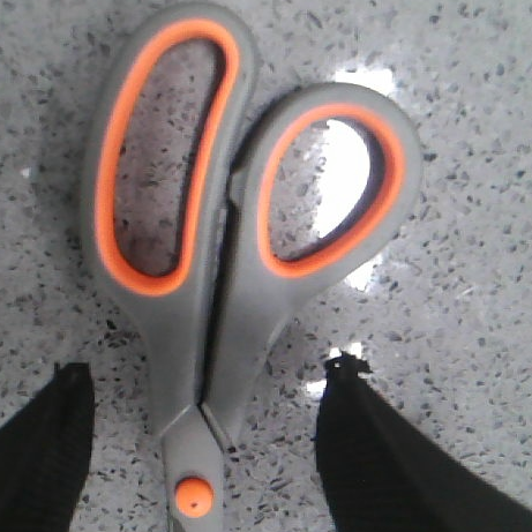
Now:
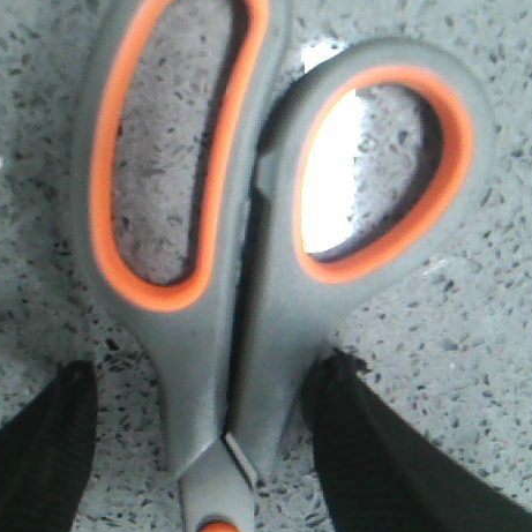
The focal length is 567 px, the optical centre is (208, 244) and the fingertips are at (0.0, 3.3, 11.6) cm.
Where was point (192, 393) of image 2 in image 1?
[173, 366]
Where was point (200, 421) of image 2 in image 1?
[179, 390]
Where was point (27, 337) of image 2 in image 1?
[42, 316]
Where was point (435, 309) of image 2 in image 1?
[382, 306]
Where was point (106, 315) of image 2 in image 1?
[107, 300]
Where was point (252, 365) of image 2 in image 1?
[222, 343]
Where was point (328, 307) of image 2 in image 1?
[287, 298]
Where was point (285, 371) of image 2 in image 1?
[251, 349]
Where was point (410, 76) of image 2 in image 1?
[354, 112]
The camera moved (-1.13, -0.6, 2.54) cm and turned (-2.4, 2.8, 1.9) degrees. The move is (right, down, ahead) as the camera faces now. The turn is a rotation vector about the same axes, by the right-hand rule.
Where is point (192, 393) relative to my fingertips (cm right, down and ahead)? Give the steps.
In image 1: (173, 366)
Lens distortion: small
Without the rotation = (173, 366) rotated by (2.4, -2.8, -1.9) degrees = (149, 343)
Parallax in y = 343 - 393 = -50 px
Pixels from centre = 343 - 244 = 99 px
Depth = (focal length * move down - pixels from centre * move ahead) / parallax = (567 * (-0.6) - 99 * 2.54) / (-50) = (-340.2 - 251.46) / (-50) = -591.66 / (-50) = 11.8 cm
Right of the camera = (x - centre x) * depth / focal length = (192 - 208) * 11.8 / 567 = -0.3 cm
Down from the camera = (y - centre y) * depth / focal length = (393 - 244) * 11.8 / 567 = 3.1 cm
From the fingertips = (right, down, depth) - fingertips = (-0.3, 3.1, 11.8) - (0.0, 3.3, 11.6) = (-0.3, -0.2, 0.2) cm
If I closed now, would that point be between the fingertips? yes
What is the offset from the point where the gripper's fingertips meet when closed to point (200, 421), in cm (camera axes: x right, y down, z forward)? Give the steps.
In image 1: (179, 390)
Lens distortion: small
Without the rotation = (179, 390) rotated by (2.4, -2.8, -1.9) degrees = (156, 367)
Parallax in y = 367 - 421 = -54 px
Pixels from centre = 367 - 244 = 123 px
Depth = (focal length * move down - pixels from centre * move ahead) / parallax = (567 * (-0.6) - 123 * 2.54) / (-54) = (-340.2 - 312.42) / (-54) = -652.62 / (-54) = 12.1 cm
Right of the camera = (x - centre x) * depth / focal length = (200 - 208) * 12.1 / 567 = -0.2 cm
Down from the camera = (y - centre y) * depth / focal length = (421 - 244) * 12.1 / 567 = 3.8 cm
From the fingertips = (right, down, depth) - fingertips = (-0.2, 3.8, 12.1) - (0.0, 3.3, 11.6) = (-0.2, 0.5, 0.5) cm
If I closed now, would that point be between the fingertips? yes
